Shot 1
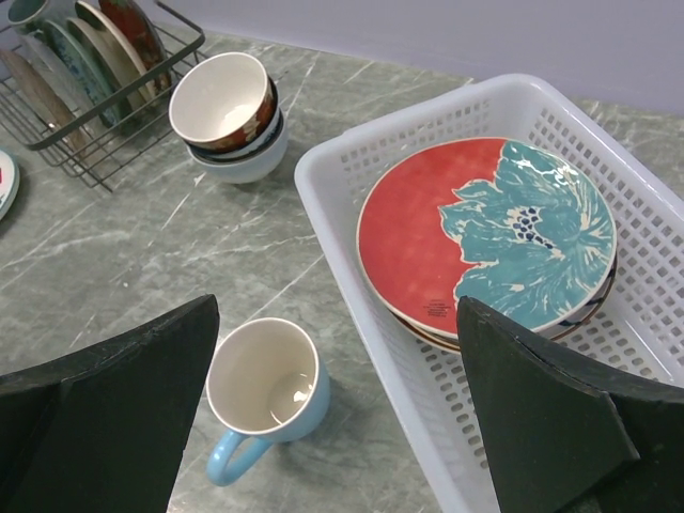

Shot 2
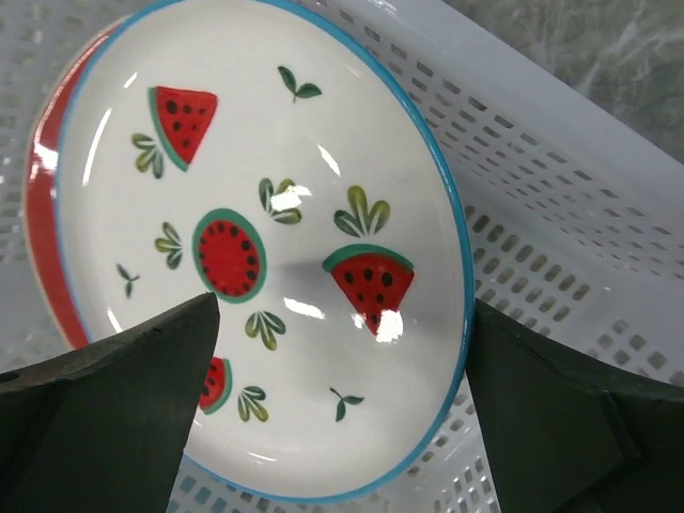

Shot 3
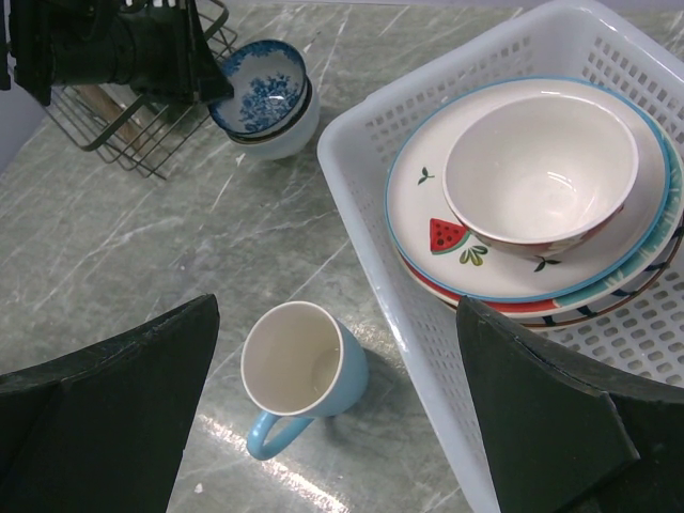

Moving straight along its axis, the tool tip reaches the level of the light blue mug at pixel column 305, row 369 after 82 mm.
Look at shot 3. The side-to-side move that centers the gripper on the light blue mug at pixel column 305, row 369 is 36 mm left.
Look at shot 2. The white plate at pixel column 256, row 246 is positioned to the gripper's left.
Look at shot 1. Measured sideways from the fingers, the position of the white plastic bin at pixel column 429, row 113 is 80 mm right.
